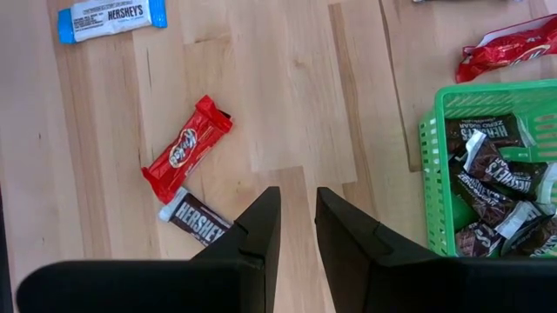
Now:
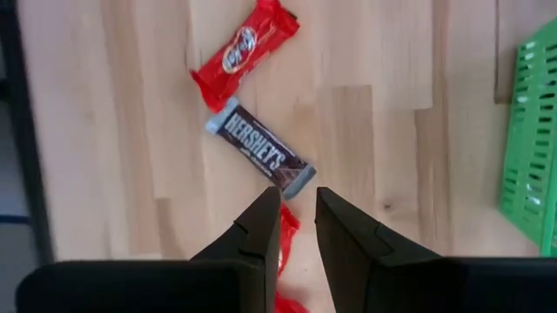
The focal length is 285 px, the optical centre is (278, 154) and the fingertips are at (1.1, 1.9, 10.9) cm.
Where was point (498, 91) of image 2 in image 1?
[411, 161]
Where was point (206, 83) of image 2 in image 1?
[156, 178]
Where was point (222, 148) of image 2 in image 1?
[175, 232]
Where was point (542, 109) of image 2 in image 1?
[437, 180]
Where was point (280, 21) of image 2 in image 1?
[216, 121]
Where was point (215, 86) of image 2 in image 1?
[164, 180]
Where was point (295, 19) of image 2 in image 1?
[229, 118]
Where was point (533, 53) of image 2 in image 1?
[436, 128]
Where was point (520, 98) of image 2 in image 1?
[426, 169]
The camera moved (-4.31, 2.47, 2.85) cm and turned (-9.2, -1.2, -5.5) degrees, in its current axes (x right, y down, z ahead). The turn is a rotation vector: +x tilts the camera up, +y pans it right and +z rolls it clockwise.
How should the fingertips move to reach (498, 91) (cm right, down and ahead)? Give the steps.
Same point in image 1: (411, 161)
Lens distortion: small
Corrected for the turn = (411, 161) rotated by (9.2, 1.2, 5.5) degrees = (420, 128)
Shift in x = 420 − 498 = -78 px
Pixels from centre = 420 − 278 = 142 px
Depth = (focal length × move right − pixels from centre × move ahead) / shift = (285 × (-4.31) − 142 × 2.85) / (-78) = (-1228.35 − 404.7) / (-78) = -1633.05 / (-78) = 20.9 cm
Right of the camera ≈ 16.4 cm
Down from the camera ≈ -4.7 cm
Offset = (right, down, depth) − fingertips = (16.4, -4.7, 20.9) − (1.1, 1.9, 10.9) = (15.3, -6.6, 10.0) cm
Is that point where the fingertips would close? no
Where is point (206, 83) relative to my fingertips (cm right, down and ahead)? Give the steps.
Same point in image 1: (156, 178)
Lens distortion: small
Corrected for the turn = (156, 178) rotated by (9.2, 1.2, 5.5) degrees = (163, 121)
Shift in x = 163 − 206 = -43 px
Pixels from centre = 163 − 278 = -115 px
Depth = (focal length × move right − pixels from centre × move ahead) / shift = (285 × (-4.31) − (-115) × 2.85) / (-43) = (-1228.35 − (-327.75)) / (-43) = -900.6 / (-43) = 20.9 cm
Right of the camera = (x − centre x) × depth / focal length = (206 − 278) × 20.9 / 285 = -5.3 cm
Down from the camera = (y − centre y) × depth / focal length = (83 − 154) × 20.9 / 285 = -5.2 cm
Offset = (right, down, depth) − fingertips = (-5.3, -5.2, 20.9) − (1.1, 1.9, 10.9) = (-6.4, -7.1, 10.0) cm
Is that point where the fingertips would close? no
